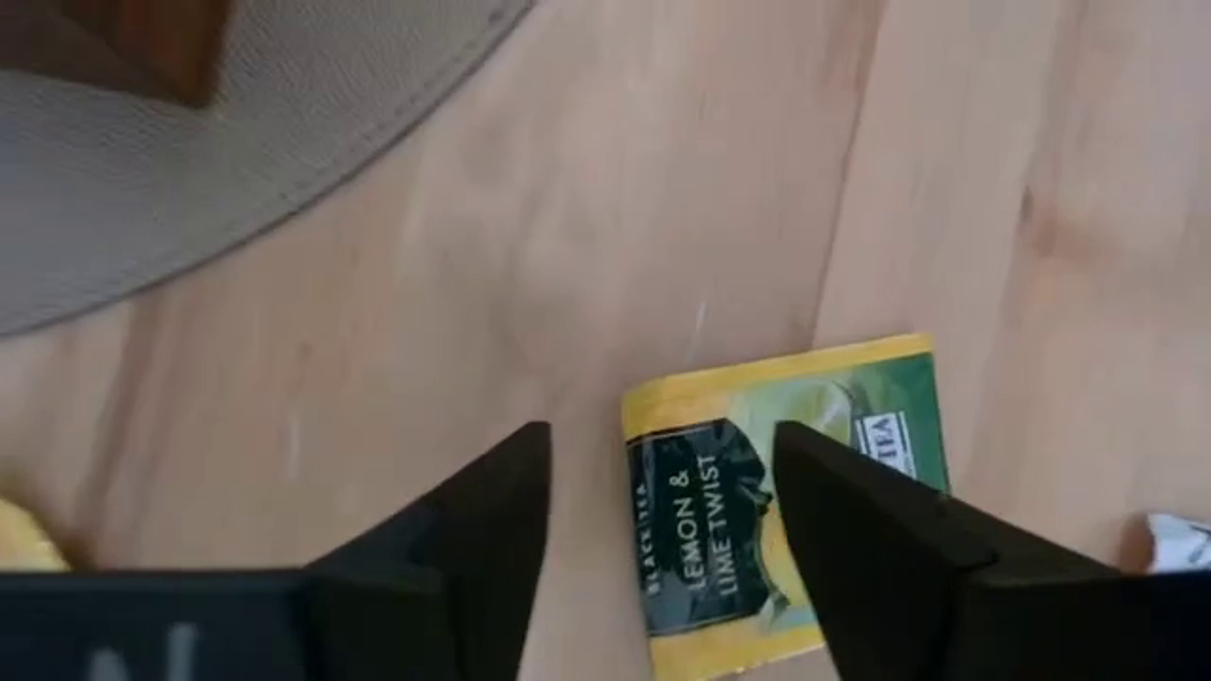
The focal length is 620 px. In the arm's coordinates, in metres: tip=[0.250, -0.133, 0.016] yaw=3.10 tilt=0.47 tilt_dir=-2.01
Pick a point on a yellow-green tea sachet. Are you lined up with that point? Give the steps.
Yellow-green tea sachet: pixel (697, 511)
Going straight down, the gripper lands at: (639, 443)
Offset right in the picture: about 0.013 m
Offset up in the picture: about -0.014 m
Picture right, in the arm's axes = (cos(yaw), sin(yaw)) = (cos(3.10), sin(3.10)) = (-0.999, 0.042)
Picture up, in the arm's axes = (-sin(yaw), cos(yaw)) = (-0.042, -0.999)
Move = offset right * picture right + offset up * picture up = 0.013 * (-0.999, 0.042) + (-0.014) * (-0.042, -0.999) = (-0.012, 0.015) m
Target = tip + move = (0.250, -0.133) + (-0.012, 0.015) = (0.238, -0.118) m
Distance to move = sqrt((-0.012)^2 + 0.015^2) = 0.019 m
Lined up (within 0.02 m)? 0.019 < 0.02, so yes
